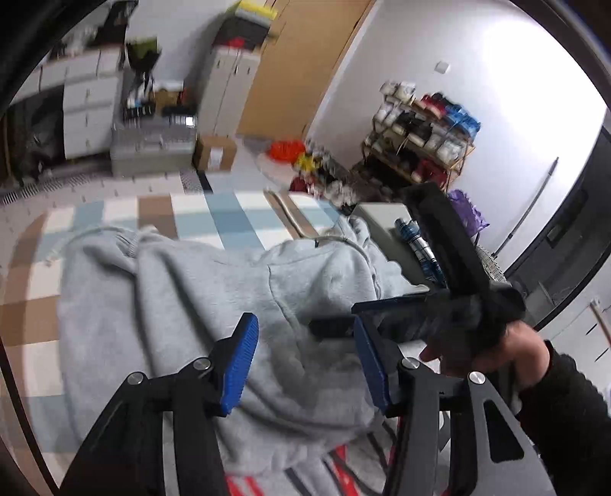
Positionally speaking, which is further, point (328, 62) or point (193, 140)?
point (328, 62)

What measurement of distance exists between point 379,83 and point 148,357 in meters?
2.037

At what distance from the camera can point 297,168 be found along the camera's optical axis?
1607 millimetres

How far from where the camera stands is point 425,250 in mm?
411

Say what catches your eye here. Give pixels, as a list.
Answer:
- red-striped cloth [344,469]
- checked mat [214,217]

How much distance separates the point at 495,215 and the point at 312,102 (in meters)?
1.737

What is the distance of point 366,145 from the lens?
139.1 cm

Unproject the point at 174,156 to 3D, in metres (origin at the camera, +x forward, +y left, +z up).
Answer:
(0.979, 0.653, 0.527)

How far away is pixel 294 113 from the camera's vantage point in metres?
1.793

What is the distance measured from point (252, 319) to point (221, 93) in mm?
1407

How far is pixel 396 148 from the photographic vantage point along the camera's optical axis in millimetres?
1255

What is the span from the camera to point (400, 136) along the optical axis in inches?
47.28

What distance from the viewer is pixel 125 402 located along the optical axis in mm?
48

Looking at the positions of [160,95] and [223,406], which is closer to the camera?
[223,406]

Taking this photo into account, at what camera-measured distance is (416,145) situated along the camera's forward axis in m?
1.114

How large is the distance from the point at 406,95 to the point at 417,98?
206mm

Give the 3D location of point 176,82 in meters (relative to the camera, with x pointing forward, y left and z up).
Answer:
(1.038, 0.830, 1.169)

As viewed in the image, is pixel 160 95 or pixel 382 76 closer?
pixel 160 95
